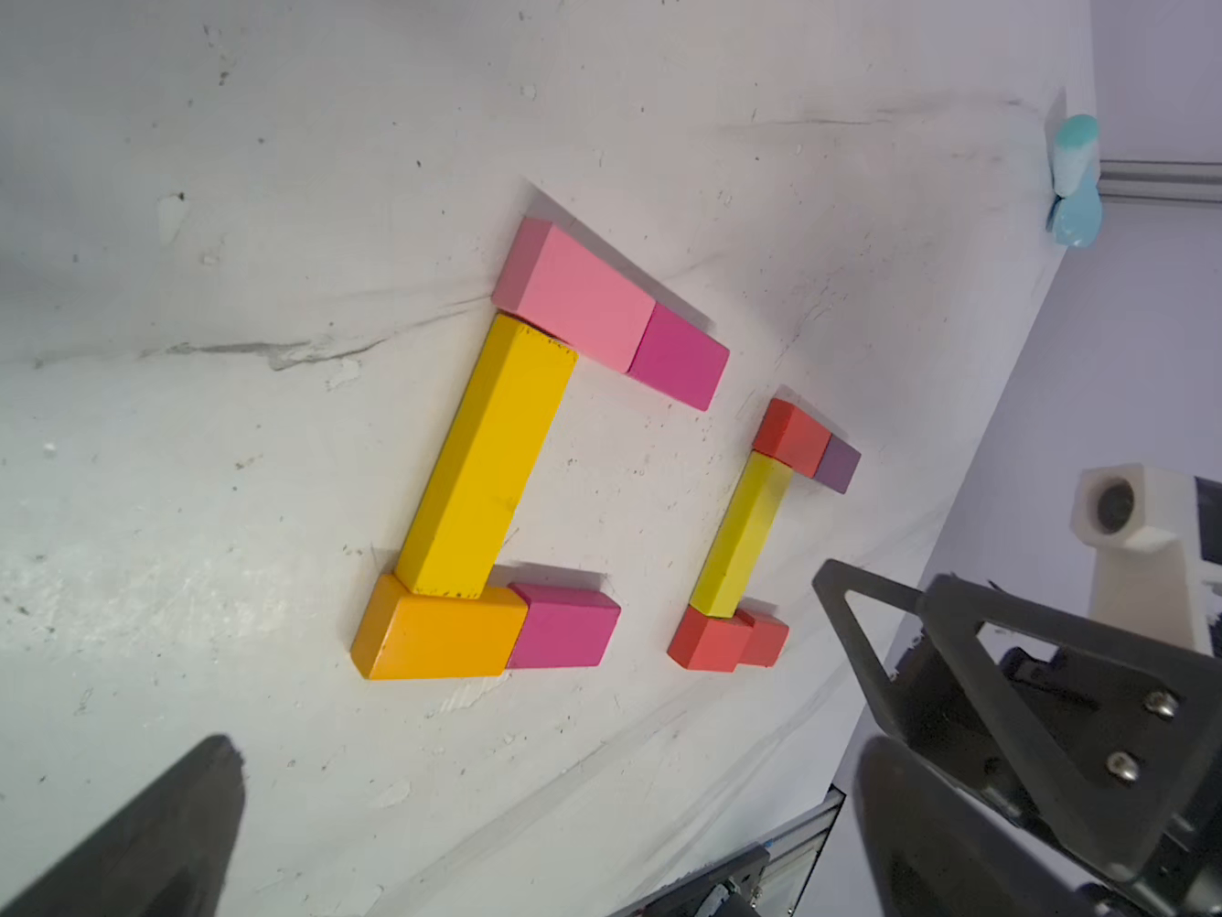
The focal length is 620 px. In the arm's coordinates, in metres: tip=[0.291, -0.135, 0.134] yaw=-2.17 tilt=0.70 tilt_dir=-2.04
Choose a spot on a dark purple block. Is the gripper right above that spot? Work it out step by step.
Dark purple block: pixel (839, 464)
Going straight down, the gripper lands at: (292, 484)
Error right in the image ≈ 0.327 m
Error up in the image ≈ -0.091 m (measured in the arm's xy plane; from this camera angle, the point appears above the landing spot)
Image right, in the arm's axes = (cos(yaw), sin(yaw)) = (cos(-2.17), sin(-2.17)) = (-0.564, -0.826)
Image up, in the arm's axes = (-sin(yaw), cos(yaw)) = (0.826, -0.564)
Move = error right × image right + error up × image up = 0.327 × (-0.564, -0.826) + (-0.091) × (0.826, -0.564) = (-0.260, -0.219) m
Goal = tip + move = (0.291, -0.135) + (-0.260, -0.219) = (0.031, -0.354) m
Distance to move = √((-0.260)² + (-0.219)²) = 0.340 m
Lined up (within 0.02 m)? 0.340 ≥ 0.02, so no
